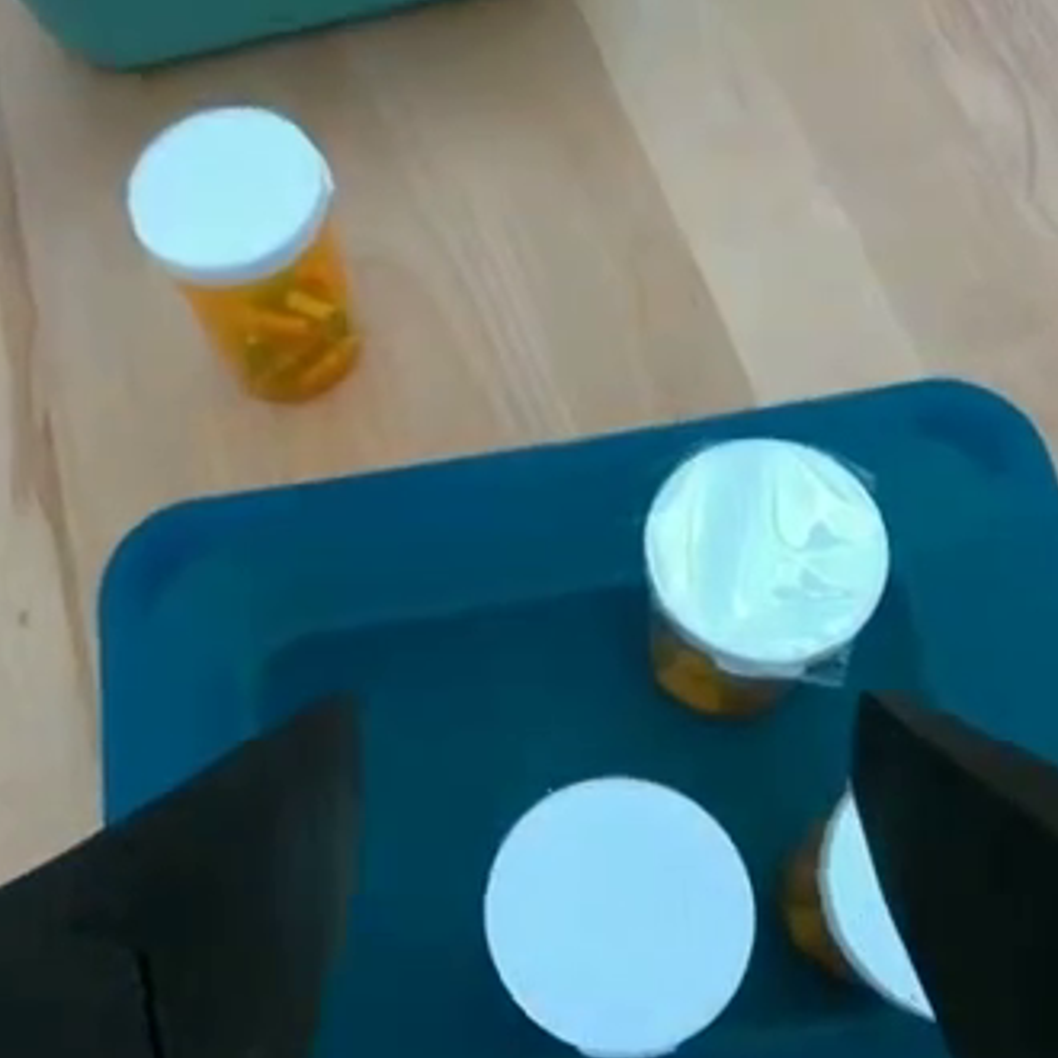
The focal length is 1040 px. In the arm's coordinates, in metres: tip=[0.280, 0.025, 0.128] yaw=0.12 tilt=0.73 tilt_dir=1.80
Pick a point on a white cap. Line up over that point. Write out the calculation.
White cap: at (617, 886)
Spot straight below the gripper: (606, 814)
Gap right in the image ≈ 0.002 m
Gap up in the image ≈ -0.012 m
Image right, in the arm's axes = (cos(yaw), sin(yaw)) = (cos(0.12), sin(0.12)) = (0.993, 0.120)
Image up, in the arm's axes = (-sin(yaw), cos(yaw)) = (-0.120, 0.993)
Move = gap right * image right + gap up * image up = 0.002 * (0.993, 0.120) + (-0.012) * (-0.120, 0.993) = (0.003, -0.012) m
New position = tip + move = (0.280, 0.025) + (0.003, -0.012) = (0.283, 0.013) m
Distance to move = sqrt(0.003^2 + (-0.012)^2) = 0.012 m
Lined up before moving (within 0.02 m)? 0.012 < 0.02, so yes
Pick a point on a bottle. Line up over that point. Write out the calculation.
Bottle: at (232, 190)
Spot straight below the gripper: (606, 814)
Gap right in the image ≈ -0.079 m
Gap up in the image ≈ 0.135 m
Image right, in the arm's axes = (cos(yaw), sin(yaw)) = (cos(0.12), sin(0.12)) = (0.993, 0.120)
Image up, in the arm's axes = (-sin(yaw), cos(yaw)) = (-0.120, 0.993)
Move = gap right * image right + gap up * image up = -0.079 * (0.993, 0.120) + 0.135 * (-0.120, 0.993) = (-0.095, 0.125) m
New position = tip + move = (0.280, 0.025) + (-0.095, 0.125) = (0.185, 0.150) m
Distance to move = sqrt((-0.095)^2 + 0.125^2) = 0.157 m
Lined up before moving (within 0.02 m)? 0.157 >= 0.02, so no
